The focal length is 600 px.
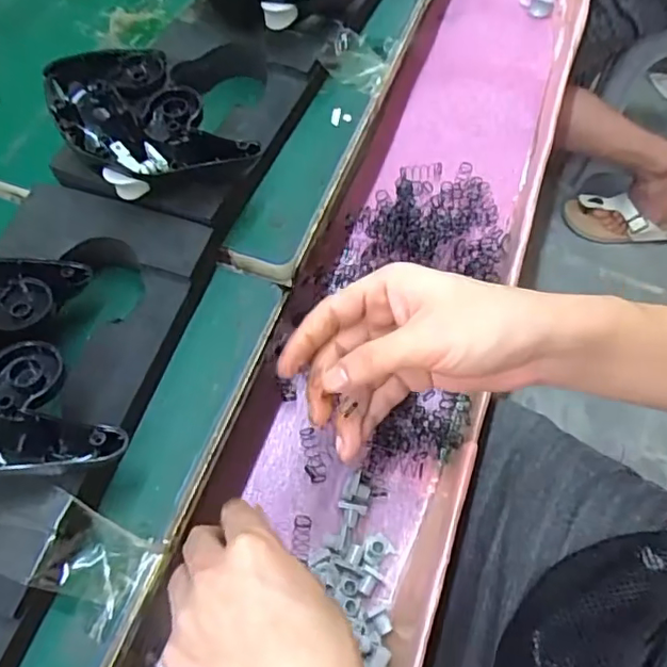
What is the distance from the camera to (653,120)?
151.9 cm

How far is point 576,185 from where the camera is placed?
4.565ft

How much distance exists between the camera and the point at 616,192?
4.417ft

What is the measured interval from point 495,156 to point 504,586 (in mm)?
398

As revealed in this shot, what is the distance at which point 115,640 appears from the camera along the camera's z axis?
0.972ft

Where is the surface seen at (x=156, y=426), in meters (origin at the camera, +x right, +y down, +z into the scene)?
(-0.108, 0.057, 0.362)

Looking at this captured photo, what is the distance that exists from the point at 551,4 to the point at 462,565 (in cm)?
63.6

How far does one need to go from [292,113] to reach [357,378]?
0.777 ft

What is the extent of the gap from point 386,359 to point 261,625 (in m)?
0.141

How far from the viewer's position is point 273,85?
1.527 feet

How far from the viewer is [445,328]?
0.304m

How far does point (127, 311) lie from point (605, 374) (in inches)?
11.19

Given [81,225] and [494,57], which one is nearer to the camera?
[81,225]

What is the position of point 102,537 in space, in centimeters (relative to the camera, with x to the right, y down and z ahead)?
(-11.8, 10.4, 30.5)

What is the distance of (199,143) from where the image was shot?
37.8cm

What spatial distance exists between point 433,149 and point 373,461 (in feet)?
1.057

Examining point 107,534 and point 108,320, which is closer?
point 107,534

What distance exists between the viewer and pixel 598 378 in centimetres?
34.0

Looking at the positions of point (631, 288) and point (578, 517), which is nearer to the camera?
point (578, 517)

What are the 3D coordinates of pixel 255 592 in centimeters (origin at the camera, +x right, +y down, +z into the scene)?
(-3.8, 12.4, 28.6)

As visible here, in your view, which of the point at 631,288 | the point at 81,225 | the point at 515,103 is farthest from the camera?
the point at 631,288

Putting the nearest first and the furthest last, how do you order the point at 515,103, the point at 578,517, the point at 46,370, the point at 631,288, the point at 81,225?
the point at 46,370
the point at 81,225
the point at 578,517
the point at 515,103
the point at 631,288

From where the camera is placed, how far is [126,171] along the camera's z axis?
1.155ft
